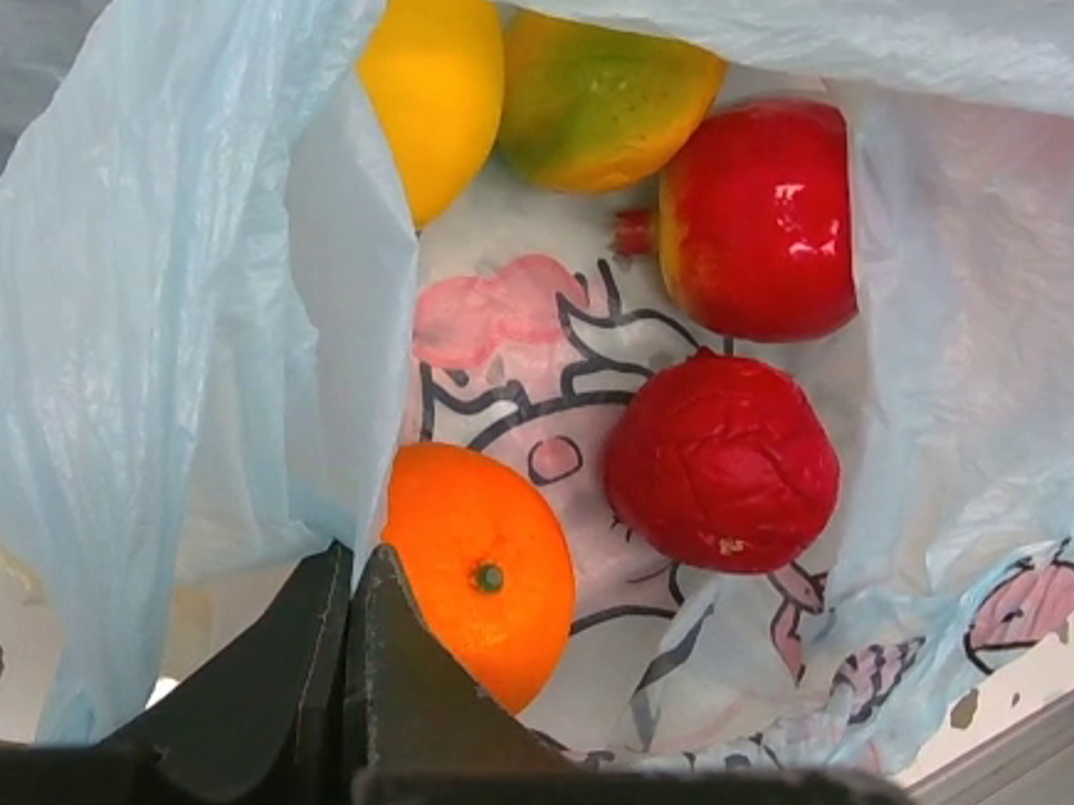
**Would the left-right distance between the wrinkled red fruit at (719, 460) and the yellow lemon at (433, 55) start shrinking if the wrinkled red fruit at (719, 460) rolled toward the left of the picture?**
yes

**If the yellow lemon were nudged slightly to the right from the camera's view, would the yellow lemon and the shiny red fruit at (751, 228) end up further apart or closer together?**
closer together

**Suppose a fan blew on the wrinkled red fruit at (719, 460) from the side that faces away from the centre of the picture. Which way would it get pushed, right or left?**
left

